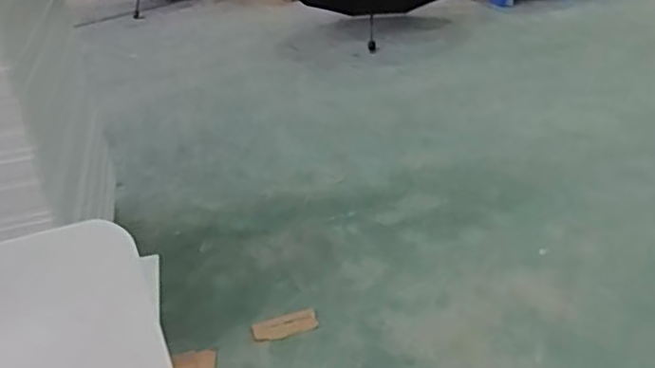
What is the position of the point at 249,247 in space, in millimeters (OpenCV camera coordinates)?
(-242, 195, 1942)

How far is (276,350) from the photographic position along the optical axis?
1487mm

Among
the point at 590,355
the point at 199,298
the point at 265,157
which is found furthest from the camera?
the point at 265,157

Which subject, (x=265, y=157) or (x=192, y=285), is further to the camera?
(x=265, y=157)

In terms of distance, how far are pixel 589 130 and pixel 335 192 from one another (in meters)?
1.237

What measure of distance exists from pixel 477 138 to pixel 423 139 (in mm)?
230

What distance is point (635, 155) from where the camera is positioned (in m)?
2.422

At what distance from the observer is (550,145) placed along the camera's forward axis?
2569mm

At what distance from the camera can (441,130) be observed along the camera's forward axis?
2768 mm

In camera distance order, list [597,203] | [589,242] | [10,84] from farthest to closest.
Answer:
[597,203] > [589,242] > [10,84]

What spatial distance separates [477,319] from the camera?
1.583 meters

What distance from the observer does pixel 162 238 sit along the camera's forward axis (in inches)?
77.49

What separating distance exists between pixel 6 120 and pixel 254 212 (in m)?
1.148

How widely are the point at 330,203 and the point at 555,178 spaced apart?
81.2 cm

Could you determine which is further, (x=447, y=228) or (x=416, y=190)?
(x=416, y=190)

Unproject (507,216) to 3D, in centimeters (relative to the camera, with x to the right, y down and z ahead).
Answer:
(57.8, 10.5, 201.6)

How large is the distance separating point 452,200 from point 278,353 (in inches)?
35.78

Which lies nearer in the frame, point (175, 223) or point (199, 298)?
point (199, 298)

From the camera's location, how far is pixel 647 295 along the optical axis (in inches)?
61.93

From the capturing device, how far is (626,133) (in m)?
2.693

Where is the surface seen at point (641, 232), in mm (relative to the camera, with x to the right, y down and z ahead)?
(925, 144, 1851)

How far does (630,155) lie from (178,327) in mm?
1832

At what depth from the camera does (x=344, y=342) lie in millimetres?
1501
